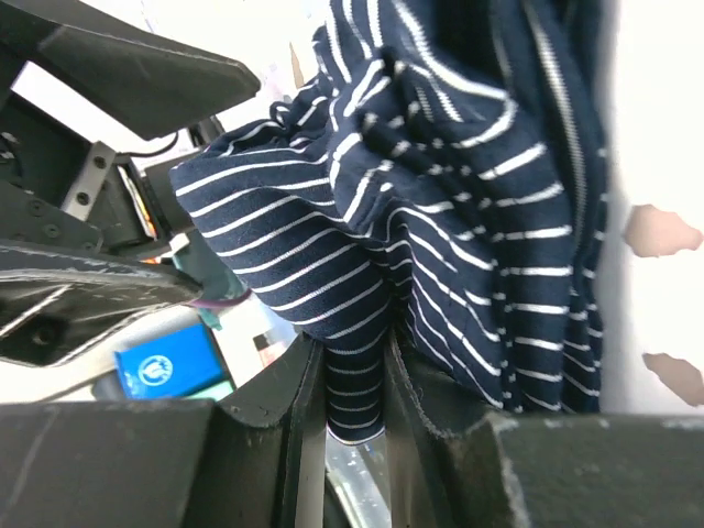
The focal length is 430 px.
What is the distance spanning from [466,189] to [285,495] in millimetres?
57

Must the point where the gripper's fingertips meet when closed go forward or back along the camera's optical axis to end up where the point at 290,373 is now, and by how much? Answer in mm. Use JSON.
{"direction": "back", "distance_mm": 58}

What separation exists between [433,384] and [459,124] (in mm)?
49

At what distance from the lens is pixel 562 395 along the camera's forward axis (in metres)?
0.085

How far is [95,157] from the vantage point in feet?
0.644

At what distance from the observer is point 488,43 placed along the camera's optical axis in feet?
0.191

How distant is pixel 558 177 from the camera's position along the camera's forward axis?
0.061 metres

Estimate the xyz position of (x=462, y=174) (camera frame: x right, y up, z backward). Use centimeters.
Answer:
(1.6, 1.5, -6.8)

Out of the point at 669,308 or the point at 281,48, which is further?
the point at 281,48

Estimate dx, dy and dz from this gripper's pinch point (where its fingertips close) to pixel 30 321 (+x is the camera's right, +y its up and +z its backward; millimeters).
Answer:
(-116, 0, -2)

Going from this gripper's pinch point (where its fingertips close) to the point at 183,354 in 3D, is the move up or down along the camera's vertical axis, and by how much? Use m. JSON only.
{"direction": "down", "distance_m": 0.377}

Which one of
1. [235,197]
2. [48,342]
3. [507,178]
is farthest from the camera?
[48,342]

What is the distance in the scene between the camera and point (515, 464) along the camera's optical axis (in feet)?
0.122

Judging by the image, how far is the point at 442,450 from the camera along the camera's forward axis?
53 millimetres

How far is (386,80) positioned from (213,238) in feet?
0.182

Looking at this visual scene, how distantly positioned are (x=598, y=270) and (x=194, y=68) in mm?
153

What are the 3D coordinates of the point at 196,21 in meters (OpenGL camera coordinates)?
(-0.109, 0.165, -0.283)

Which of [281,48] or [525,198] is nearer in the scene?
[525,198]

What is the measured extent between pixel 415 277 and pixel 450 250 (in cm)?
2.0

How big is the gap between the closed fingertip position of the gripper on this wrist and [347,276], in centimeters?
4.9

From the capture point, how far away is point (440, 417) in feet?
0.206

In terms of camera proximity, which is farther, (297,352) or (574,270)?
(297,352)

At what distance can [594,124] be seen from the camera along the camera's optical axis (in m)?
0.060

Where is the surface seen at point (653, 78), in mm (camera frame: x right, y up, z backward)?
(37, 24, -53)

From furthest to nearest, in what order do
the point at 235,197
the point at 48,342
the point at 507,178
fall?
the point at 48,342
the point at 235,197
the point at 507,178

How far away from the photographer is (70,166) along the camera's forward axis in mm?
195

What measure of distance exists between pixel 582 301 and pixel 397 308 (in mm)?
51
